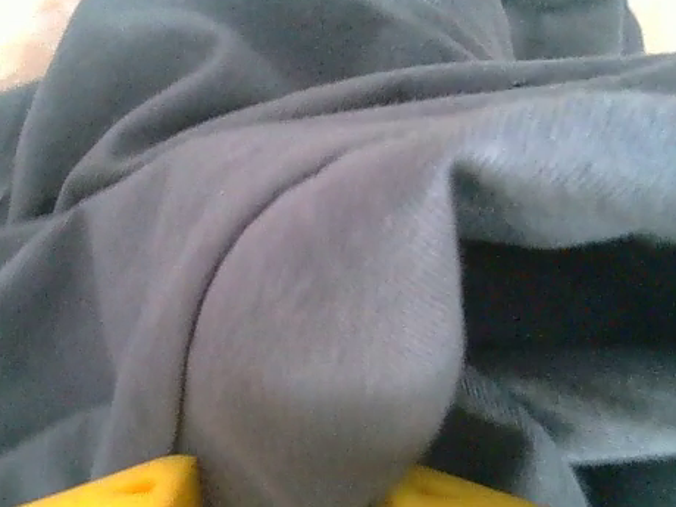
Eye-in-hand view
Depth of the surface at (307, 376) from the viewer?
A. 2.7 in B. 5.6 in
A
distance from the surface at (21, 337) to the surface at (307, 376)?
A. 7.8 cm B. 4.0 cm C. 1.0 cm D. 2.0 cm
A
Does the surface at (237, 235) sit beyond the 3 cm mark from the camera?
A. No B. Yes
B
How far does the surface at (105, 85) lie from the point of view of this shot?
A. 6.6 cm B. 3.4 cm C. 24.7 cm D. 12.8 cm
D
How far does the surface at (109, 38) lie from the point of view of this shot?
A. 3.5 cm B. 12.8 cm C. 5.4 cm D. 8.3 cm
B
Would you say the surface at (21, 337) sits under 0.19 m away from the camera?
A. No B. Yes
B
